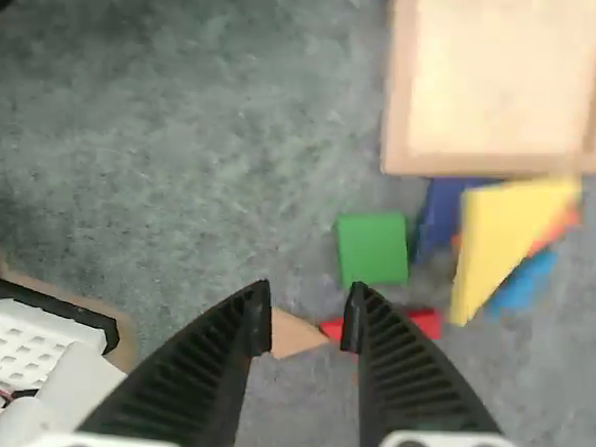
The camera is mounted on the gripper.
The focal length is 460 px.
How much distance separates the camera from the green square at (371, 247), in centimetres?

Its depth is about 24 centimetres.

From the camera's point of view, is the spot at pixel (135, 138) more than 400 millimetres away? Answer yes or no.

No

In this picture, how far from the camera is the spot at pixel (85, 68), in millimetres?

Close to 205 millimetres.

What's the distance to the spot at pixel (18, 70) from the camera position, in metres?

Approximately 0.20 metres.

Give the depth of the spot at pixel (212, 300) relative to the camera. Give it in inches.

It's about 10 inches away.

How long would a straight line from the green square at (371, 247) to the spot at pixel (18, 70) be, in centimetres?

Just about 18 centimetres.

